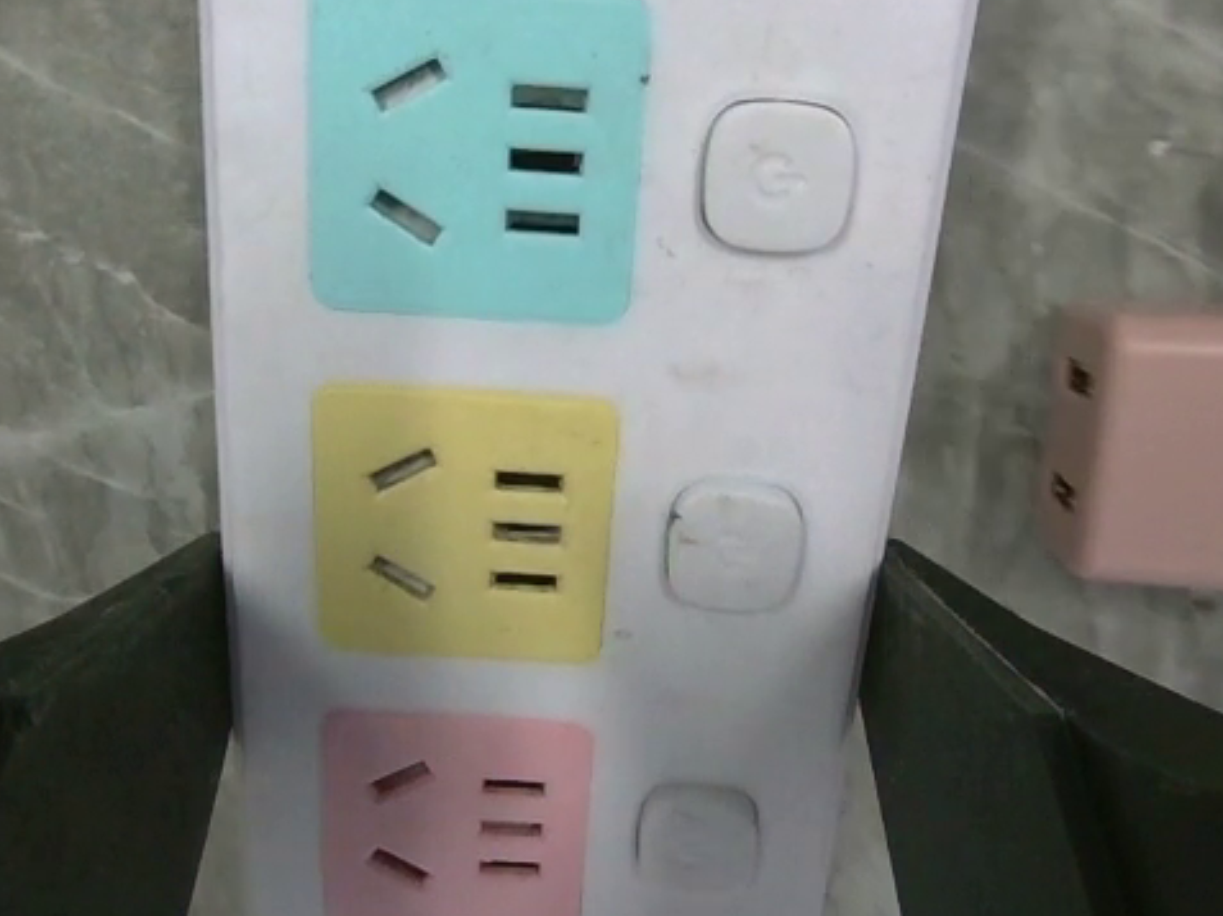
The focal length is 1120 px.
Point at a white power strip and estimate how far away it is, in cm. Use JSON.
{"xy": [590, 32], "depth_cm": 10.9}
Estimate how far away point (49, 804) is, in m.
0.093
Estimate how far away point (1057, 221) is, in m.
0.175
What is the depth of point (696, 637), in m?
0.131
